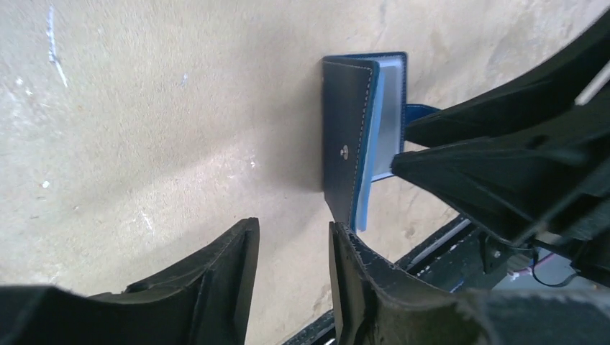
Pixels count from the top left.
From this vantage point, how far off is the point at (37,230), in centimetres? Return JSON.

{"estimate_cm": 16.5}

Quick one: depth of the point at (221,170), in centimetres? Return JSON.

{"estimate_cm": 20.4}

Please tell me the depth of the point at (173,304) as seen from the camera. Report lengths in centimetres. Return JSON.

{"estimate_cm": 5.6}

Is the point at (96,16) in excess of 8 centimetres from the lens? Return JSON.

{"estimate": true}

